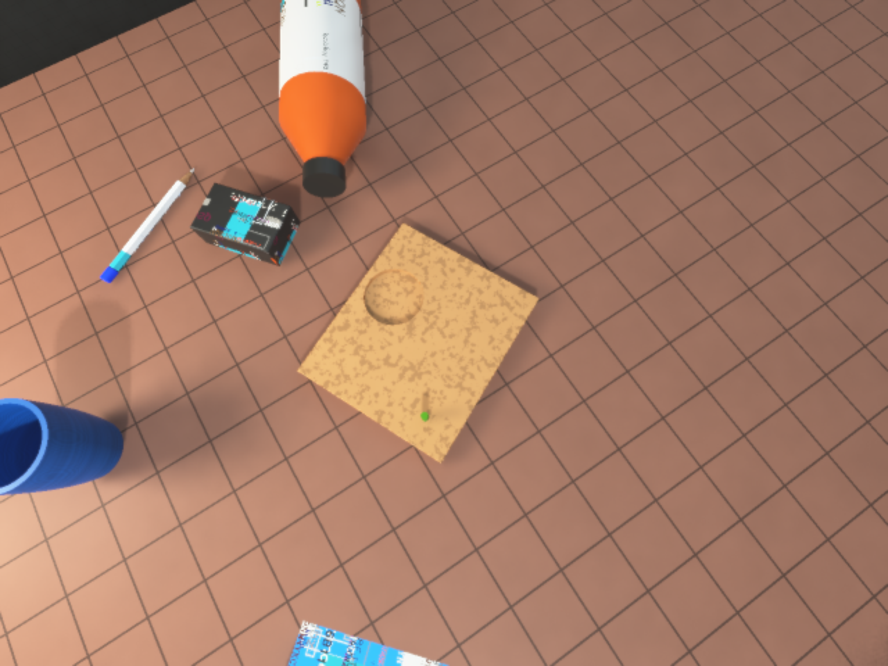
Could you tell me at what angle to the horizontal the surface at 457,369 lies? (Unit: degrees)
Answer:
roughly 0°
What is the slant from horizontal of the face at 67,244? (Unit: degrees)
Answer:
roughly 0°
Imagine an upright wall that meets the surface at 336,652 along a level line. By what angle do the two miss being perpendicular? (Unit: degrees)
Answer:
roughly 13°
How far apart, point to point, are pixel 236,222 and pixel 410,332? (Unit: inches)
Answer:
roughly 6 inches
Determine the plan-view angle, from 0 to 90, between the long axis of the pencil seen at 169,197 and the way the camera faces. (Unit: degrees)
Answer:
roughly 30°
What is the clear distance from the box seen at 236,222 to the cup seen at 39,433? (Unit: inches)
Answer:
roughly 5 inches
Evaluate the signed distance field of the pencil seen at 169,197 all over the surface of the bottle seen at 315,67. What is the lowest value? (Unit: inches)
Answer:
roughly 3 inches
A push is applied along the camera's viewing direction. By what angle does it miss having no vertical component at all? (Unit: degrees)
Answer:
roughly 74°
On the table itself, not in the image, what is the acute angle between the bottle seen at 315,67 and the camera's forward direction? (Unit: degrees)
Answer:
roughly 3°
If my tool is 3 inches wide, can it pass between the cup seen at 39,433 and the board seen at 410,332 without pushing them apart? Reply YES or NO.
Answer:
YES
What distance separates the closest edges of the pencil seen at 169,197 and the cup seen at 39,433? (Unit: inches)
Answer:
roughly 4 inches
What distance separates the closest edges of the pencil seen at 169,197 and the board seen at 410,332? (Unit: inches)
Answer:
roughly 6 inches
